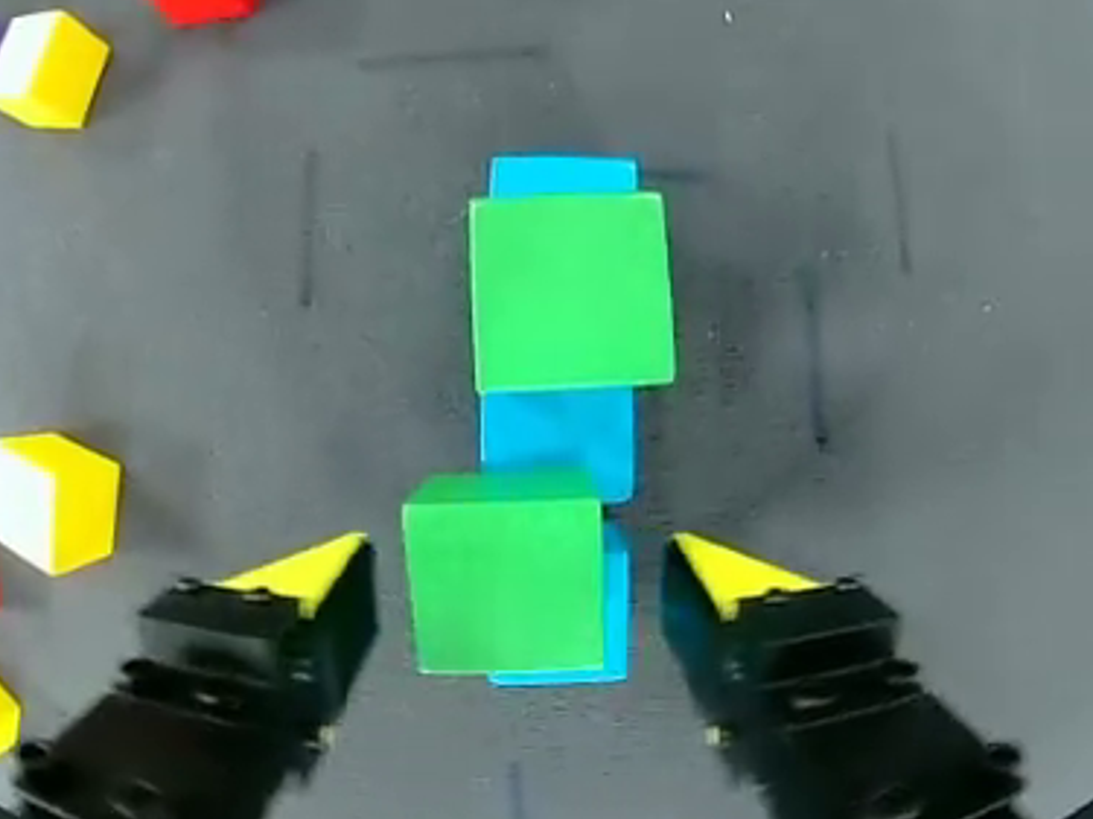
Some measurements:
Prompt: The green cube at <569, 272> width? Report lengths in metres. Just the number.
Response: 0.029

Prompt: which one is more distant the green cube at <569, 272> or the yellow cube at <51, 491>
Response: yellow cube

